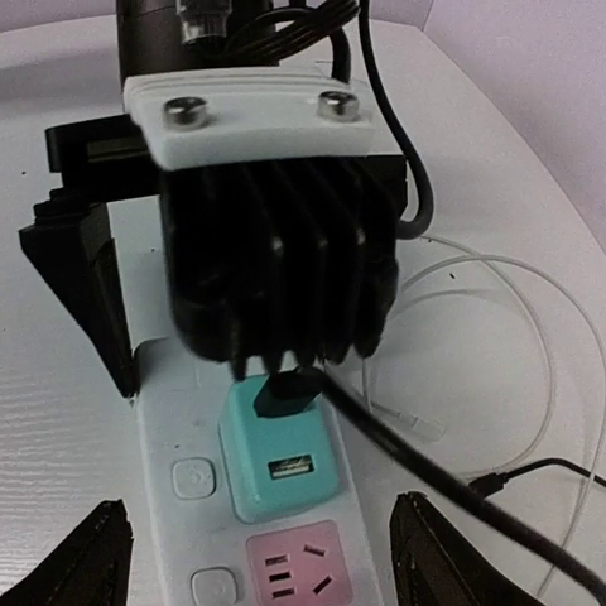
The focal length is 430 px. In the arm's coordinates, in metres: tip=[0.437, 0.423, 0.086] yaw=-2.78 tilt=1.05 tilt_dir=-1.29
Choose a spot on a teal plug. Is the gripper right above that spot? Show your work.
Teal plug: pixel (284, 461)
Where the gripper would land: (241, 535)
Error right in the picture ≈ 0.008 m
Error up in the picture ≈ 0.018 m
Picture right, in the arm's axes = (cos(yaw), sin(yaw)) = (cos(-2.78), sin(-2.78)) = (-0.935, -0.354)
Picture up, in the arm's axes = (-sin(yaw), cos(yaw)) = (0.354, -0.935)
Move = error right * picture right + error up * picture up = 0.008 * (-0.935, -0.354) + 0.018 * (0.354, -0.935) = (-0.001, -0.020) m
Goal = tip + move = (0.437, 0.423) + (-0.001, -0.020) = (0.436, 0.403) m
Length of the move = sqrt((-0.001)^2 + (-0.020)^2) = 0.02002 m
Lined up (within 0.02 m)? 0.02002 >= 0.02, so no
